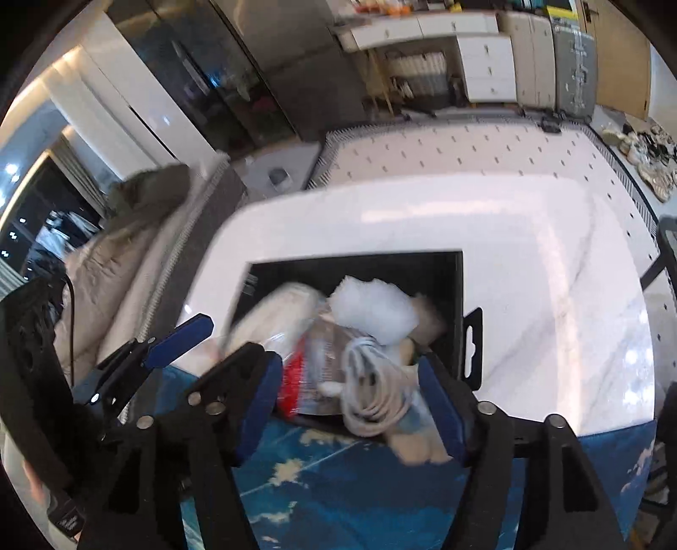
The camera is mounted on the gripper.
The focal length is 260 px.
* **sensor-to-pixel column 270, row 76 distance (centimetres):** 107.9
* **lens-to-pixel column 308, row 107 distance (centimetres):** 129.5
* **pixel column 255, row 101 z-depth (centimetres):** 134.2
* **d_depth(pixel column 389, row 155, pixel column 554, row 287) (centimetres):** 102.5
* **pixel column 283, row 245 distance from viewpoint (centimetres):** 28.7
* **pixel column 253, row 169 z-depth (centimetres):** 167.1
